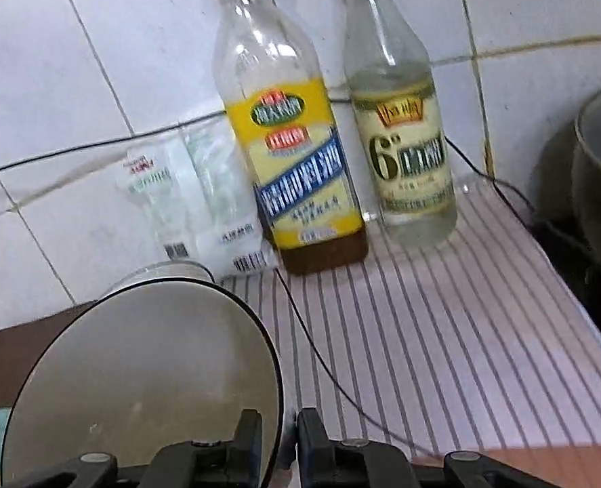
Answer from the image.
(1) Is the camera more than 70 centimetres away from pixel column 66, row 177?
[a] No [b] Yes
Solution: a
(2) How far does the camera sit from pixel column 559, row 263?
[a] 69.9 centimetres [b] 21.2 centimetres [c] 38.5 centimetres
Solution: c
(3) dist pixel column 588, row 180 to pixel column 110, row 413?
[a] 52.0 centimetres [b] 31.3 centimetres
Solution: b
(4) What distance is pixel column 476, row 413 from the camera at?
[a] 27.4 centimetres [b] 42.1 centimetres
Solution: a
